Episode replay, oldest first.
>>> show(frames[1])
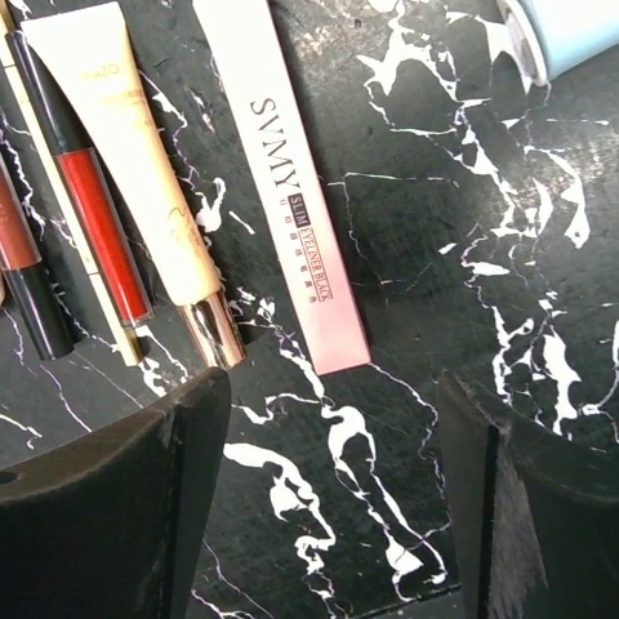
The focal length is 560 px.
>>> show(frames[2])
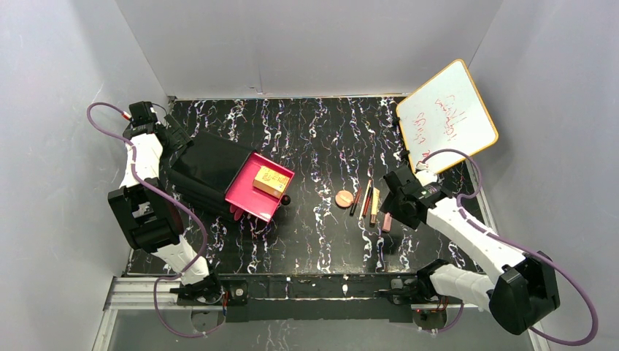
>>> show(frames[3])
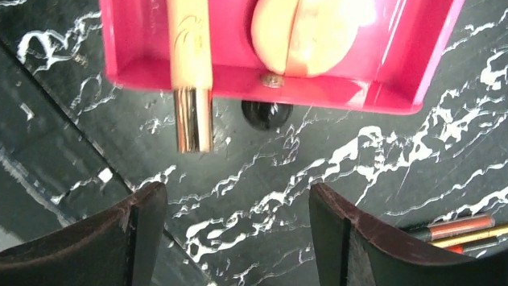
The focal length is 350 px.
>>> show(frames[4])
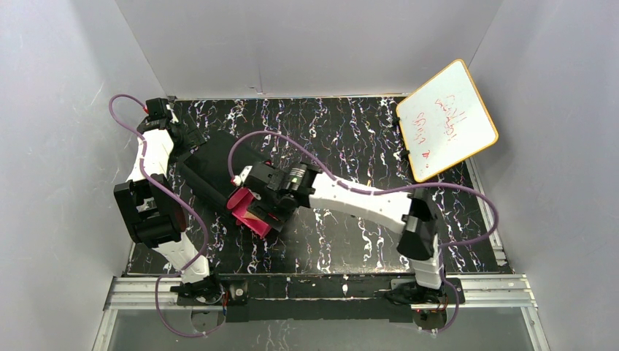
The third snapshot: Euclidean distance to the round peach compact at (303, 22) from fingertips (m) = 0.10
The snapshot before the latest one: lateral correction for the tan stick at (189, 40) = left
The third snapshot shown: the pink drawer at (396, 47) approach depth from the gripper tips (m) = 0.09
